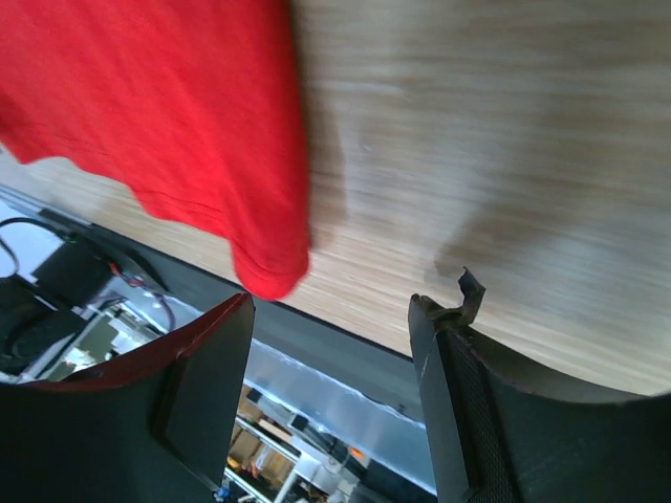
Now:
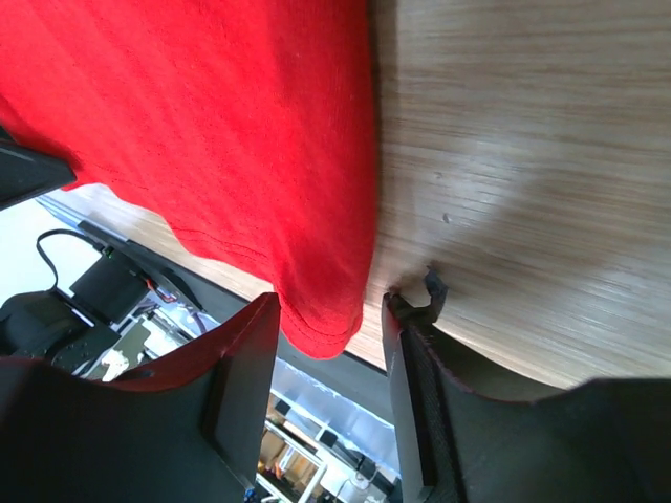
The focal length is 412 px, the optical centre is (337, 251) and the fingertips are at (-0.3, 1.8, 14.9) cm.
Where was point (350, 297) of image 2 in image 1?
[292, 231]
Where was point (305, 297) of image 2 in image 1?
[255, 240]
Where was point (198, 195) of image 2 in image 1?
[154, 152]
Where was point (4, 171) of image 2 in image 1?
out of view
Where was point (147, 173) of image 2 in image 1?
[105, 134]
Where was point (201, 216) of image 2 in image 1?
[158, 174]
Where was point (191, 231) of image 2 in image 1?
[150, 192]
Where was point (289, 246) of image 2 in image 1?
[238, 191]
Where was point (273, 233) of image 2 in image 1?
[223, 182]
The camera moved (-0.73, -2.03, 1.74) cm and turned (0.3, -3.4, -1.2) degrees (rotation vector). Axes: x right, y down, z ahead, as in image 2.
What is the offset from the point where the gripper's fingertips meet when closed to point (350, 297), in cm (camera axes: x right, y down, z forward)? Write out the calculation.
In image 1: (292, 231)
Lens distortion: small
Without the rotation = (292, 231) rotated by (-0.3, 3.4, 1.2) degrees = (317, 233)
Shift in y = 233 - 297 = -64 px
Pixels from centre = 233 - 251 = -18 px
Depth = (focal length * move down - pixels from centre * move ahead) / shift = (412 * (-2.03) - (-18) * 1.74) / (-64) = (-836.36 - (-31.32)) / (-64) = -805.04 / (-64) = 12.6 cm
Right of the camera = (x - centre x) * depth / focal length = (350 - 337) * 12.6 / 412 = 0.4 cm
Down from the camera = (y - centre y) * depth / focal length = (297 - 251) * 12.6 / 412 = 1.4 cm
Offset = (right, down, depth) - fingertips = (0.4, 1.4, 12.6) - (-0.3, 1.8, 14.9) = (0.7, -0.4, -2.3) cm
If I closed now, would that point be between the fingertips? no
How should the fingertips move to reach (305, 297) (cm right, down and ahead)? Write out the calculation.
In image 1: (255, 240)
Lens distortion: small
Without the rotation = (255, 240) rotated by (-0.3, 3.4, 1.2) degrees = (280, 241)
Shift in y = 241 - 297 = -56 px
Pixels from centre = 241 - 251 = -10 px
Depth = (focal length * move down - pixels from centre * move ahead) / shift = (412 * (-2.03) - (-10) * 1.74) / (-56) = (-836.36 - (-17.4)) / (-56) = -818.96 / (-56) = 14.6 cm
Right of the camera = (x - centre x) * depth / focal length = (305 - 337) * 14.6 / 412 = -1.1 cm
Down from the camera = (y - centre y) * depth / focal length = (297 - 251) * 14.6 / 412 = 1.6 cm
Offset = (right, down, depth) - fingertips = (-1.1, 1.6, 14.6) - (-0.3, 1.8, 14.9) = (-0.8, -0.2, -0.3) cm
If I closed now, would that point be between the fingertips? yes
